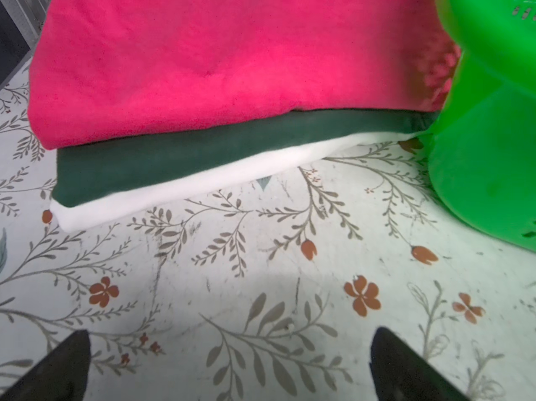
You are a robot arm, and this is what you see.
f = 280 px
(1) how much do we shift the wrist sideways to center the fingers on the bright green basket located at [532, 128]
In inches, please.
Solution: Right 4.2 inches.
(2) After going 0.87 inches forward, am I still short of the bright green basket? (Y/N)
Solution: Y.
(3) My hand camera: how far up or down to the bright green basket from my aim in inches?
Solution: Up 2.3 inches.
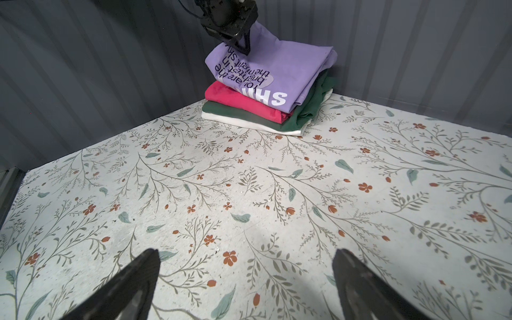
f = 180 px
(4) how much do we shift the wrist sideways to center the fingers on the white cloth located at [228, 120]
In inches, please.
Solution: Left 1.5 inches.
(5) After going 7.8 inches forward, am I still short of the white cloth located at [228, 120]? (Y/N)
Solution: Y.
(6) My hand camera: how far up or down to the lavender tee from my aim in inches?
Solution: Up 2.3 inches.
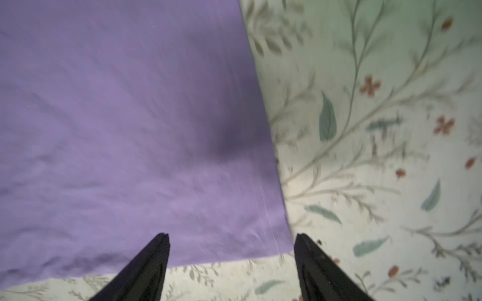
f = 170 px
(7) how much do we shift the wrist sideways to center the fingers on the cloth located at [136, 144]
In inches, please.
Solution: Left 3.0 inches.
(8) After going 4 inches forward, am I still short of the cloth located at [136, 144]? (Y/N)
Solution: N.
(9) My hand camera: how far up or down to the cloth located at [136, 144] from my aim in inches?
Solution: Up 1.1 inches.
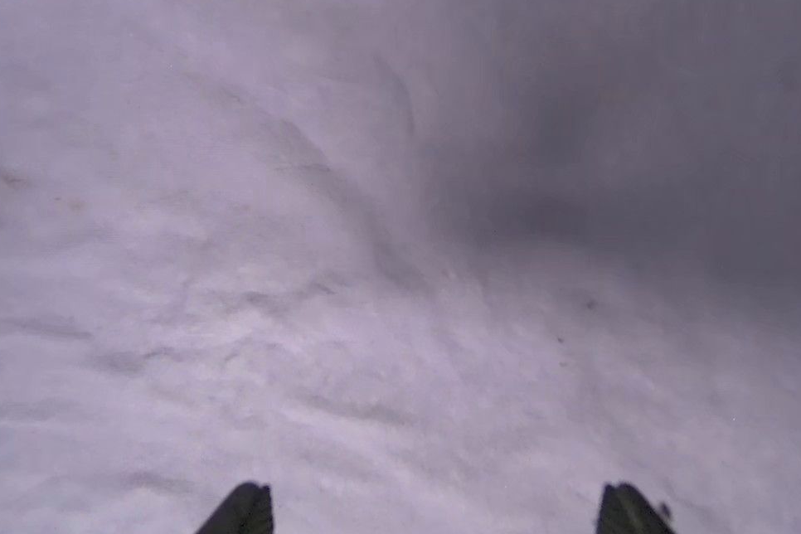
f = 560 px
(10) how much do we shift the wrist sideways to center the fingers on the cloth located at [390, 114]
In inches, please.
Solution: Left 0.4 inches.
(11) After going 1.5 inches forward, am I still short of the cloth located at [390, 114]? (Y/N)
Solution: Y.
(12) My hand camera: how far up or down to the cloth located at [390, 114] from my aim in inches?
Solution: Up 1.5 inches.
